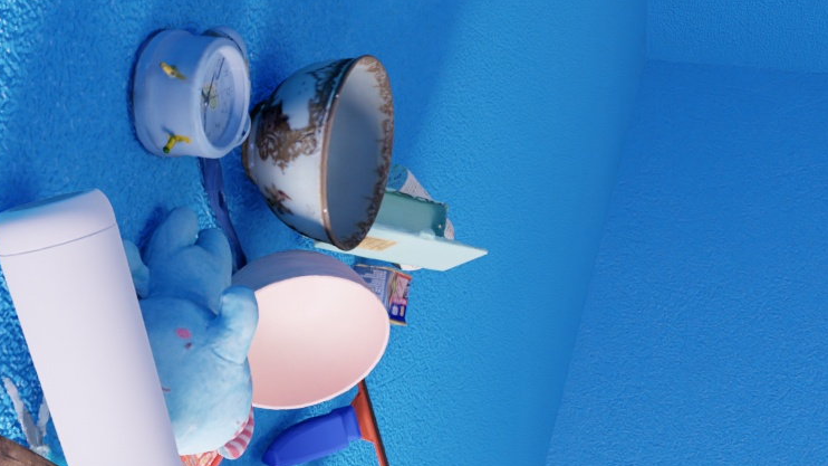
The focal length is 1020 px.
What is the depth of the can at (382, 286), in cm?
115.8
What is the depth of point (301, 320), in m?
0.81
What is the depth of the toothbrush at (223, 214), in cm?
81.9
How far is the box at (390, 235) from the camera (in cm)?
101.4
